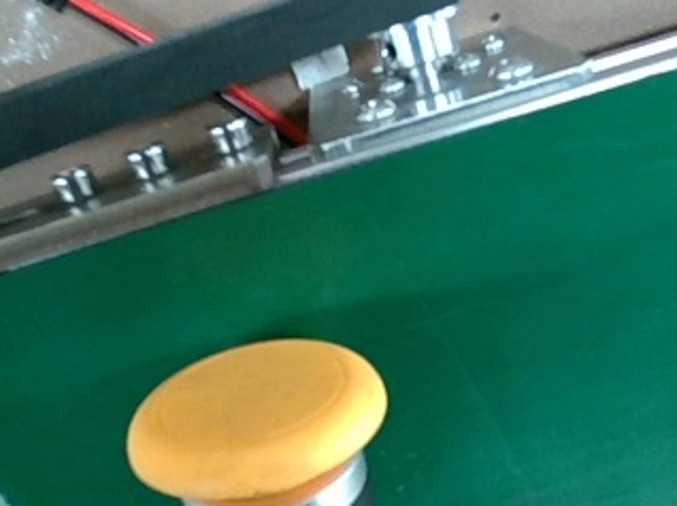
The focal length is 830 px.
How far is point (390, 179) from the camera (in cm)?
13.7
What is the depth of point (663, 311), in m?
0.153
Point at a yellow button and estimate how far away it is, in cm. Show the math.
Position in the image: (258, 422)
Edge pixels: (131, 459), (387, 395)
Size in pixels = sqrt((387 - 131)^2 + (459 - 395)^2) = 264 px
True size ≈ 3.9 cm
Distance from the camera = focal length * true size / size in pixels = 830 * 3.9 / 264 = 12.3 cm
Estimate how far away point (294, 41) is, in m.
0.147
